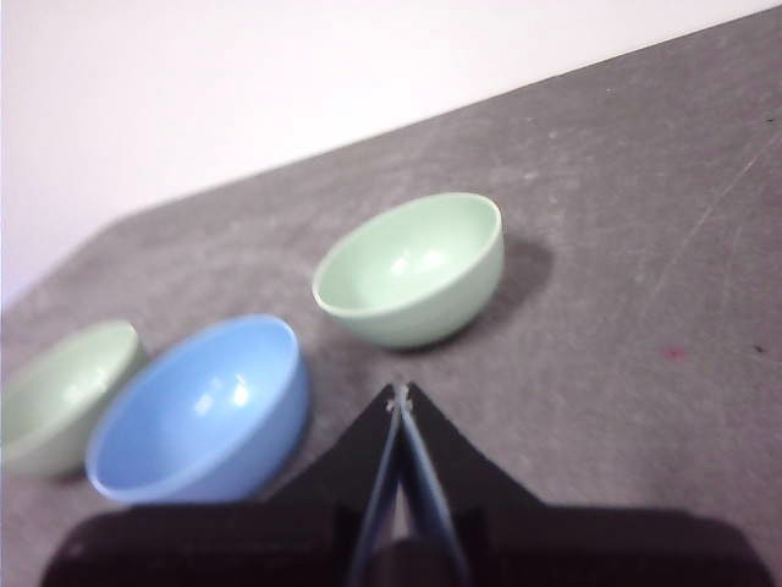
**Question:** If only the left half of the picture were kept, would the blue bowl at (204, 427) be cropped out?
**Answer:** No

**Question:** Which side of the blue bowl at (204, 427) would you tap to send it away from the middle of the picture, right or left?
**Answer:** Right

